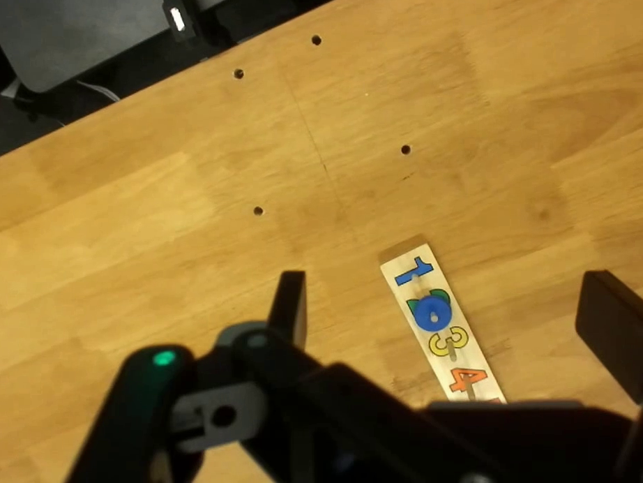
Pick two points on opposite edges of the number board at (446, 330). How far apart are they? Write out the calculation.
Real span ≈ 5.3 cm
Edges: (419, 344), (466, 321)
Span in the image = √((466 − 419)² + (344 − 321)²) = 52 px
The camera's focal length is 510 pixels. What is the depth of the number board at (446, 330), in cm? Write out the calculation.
Depth = focal length × real span ÷ span in the image = 510 × 5.3 ÷ 52 = 52.0 cm
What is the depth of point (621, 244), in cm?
49.8
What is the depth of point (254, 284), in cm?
52.9
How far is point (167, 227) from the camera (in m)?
0.520
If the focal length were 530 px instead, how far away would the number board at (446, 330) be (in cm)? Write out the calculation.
Depth = focal length × real span ÷ span in the image = 530 × 5.3 ÷ 52 = 54.0 cm
